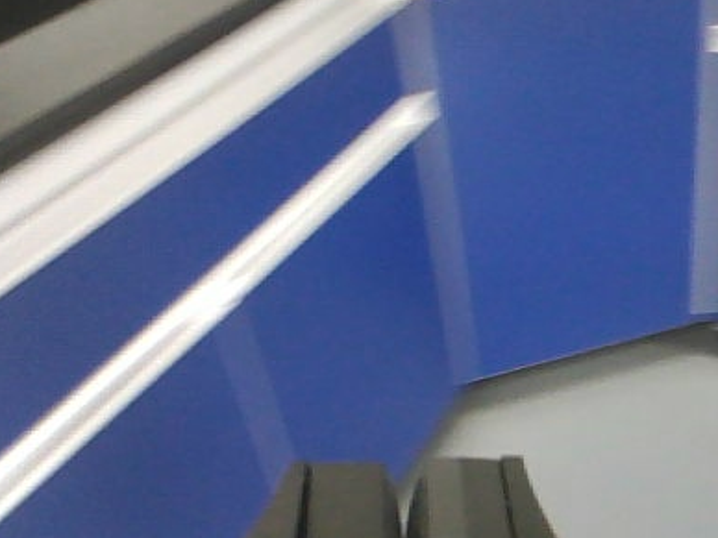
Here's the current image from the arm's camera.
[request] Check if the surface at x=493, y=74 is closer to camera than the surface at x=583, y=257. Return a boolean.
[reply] true
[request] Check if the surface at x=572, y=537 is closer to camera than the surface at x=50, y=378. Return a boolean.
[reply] false
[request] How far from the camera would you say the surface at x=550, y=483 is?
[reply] around 1.21m
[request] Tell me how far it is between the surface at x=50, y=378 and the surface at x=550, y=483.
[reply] around 0.77m
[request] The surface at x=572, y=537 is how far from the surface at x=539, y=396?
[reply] around 0.27m
